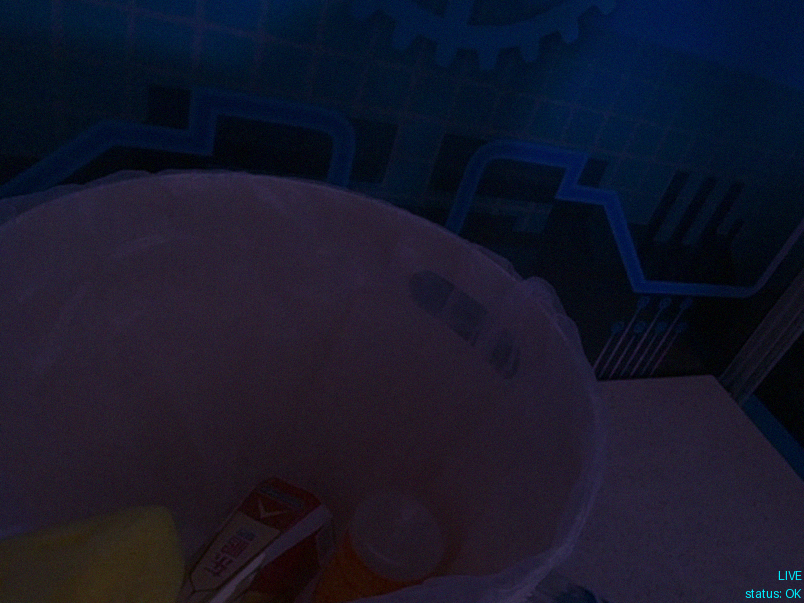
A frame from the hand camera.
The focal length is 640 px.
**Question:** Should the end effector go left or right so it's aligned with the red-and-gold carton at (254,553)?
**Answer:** left

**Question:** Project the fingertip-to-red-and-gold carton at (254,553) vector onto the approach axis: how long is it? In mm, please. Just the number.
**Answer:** 223

